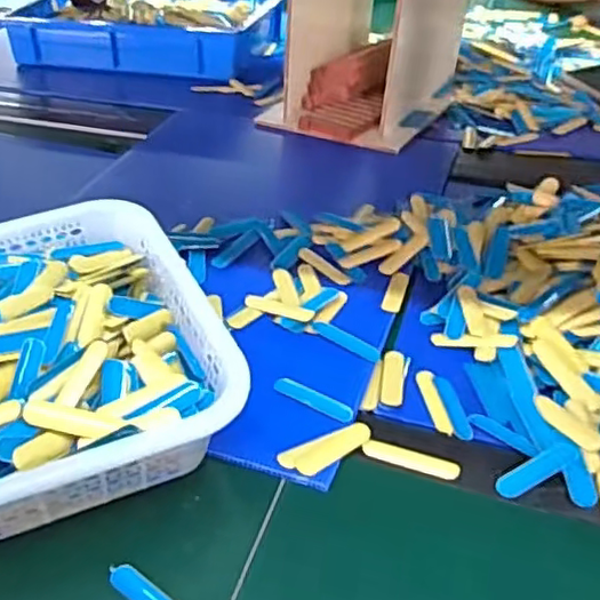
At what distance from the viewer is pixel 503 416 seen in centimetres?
52.2

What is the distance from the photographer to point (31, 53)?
45.22 inches

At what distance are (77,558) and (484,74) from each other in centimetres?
90.0

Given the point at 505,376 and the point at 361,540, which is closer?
the point at 361,540

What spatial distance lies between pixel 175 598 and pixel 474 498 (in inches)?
7.86

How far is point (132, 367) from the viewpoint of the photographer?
0.44 metres

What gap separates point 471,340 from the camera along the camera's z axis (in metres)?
0.58

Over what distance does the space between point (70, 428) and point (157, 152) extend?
550mm

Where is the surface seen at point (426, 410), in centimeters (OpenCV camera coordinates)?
(8.9, 8.1, 52.6)

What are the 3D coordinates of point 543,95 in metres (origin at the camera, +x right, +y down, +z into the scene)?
(0.319, -0.274, 1.008)

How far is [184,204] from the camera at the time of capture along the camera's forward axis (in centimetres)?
80.1

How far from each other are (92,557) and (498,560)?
24.2cm

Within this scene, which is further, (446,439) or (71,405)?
(446,439)

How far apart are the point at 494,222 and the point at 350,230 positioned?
132 mm

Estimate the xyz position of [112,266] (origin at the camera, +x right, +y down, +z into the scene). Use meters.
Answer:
(-0.148, -0.026, 0.531)

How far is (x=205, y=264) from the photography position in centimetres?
65.8

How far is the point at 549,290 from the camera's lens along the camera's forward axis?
62.2cm

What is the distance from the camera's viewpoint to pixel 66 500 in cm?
40.3

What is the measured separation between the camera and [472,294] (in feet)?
2.02

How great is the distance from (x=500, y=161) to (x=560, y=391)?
41.8 centimetres

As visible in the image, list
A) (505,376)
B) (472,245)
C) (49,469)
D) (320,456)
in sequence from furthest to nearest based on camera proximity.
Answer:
(472,245) > (505,376) > (320,456) > (49,469)

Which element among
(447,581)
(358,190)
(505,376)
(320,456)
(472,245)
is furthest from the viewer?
(358,190)
